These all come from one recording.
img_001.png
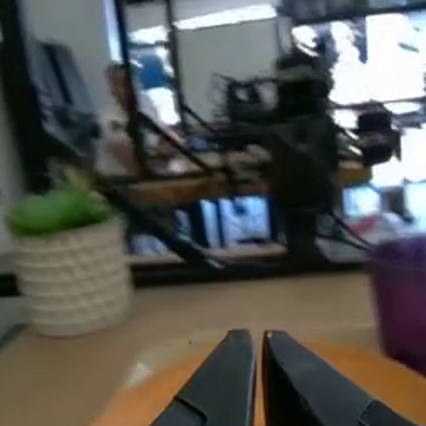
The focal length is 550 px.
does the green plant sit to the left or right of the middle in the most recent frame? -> Left.
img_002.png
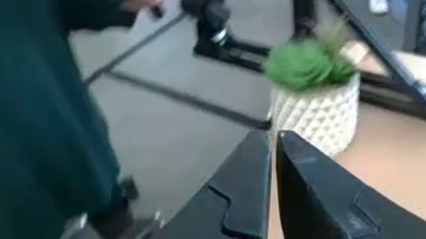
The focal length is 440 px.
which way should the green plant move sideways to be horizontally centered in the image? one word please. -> Left.
